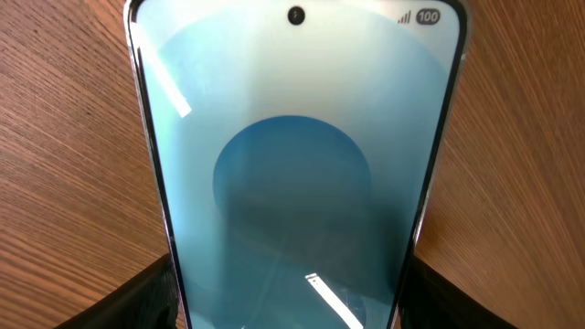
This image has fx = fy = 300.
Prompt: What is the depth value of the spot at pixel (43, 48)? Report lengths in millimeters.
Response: 133 millimeters

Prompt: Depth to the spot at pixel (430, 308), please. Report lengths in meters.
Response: 0.066 meters

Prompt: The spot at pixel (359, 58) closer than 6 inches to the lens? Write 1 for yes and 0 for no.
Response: 1

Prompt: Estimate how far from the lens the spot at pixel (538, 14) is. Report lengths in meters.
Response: 0.176 meters

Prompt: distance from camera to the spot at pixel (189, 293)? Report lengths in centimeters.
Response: 9.0 centimeters

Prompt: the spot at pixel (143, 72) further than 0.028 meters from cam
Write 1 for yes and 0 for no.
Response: 1

